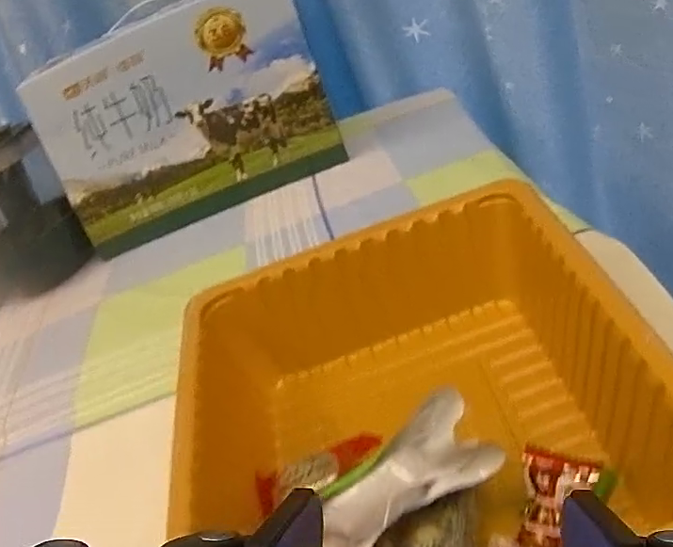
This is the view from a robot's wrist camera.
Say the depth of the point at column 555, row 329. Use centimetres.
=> 35.3 centimetres
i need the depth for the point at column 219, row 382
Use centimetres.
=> 37.8 centimetres
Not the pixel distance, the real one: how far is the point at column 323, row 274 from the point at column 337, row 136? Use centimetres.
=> 29.4 centimetres
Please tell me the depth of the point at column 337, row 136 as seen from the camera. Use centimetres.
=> 67.9 centimetres
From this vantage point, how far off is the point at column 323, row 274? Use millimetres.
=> 417 millimetres
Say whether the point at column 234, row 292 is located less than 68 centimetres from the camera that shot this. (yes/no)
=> Yes
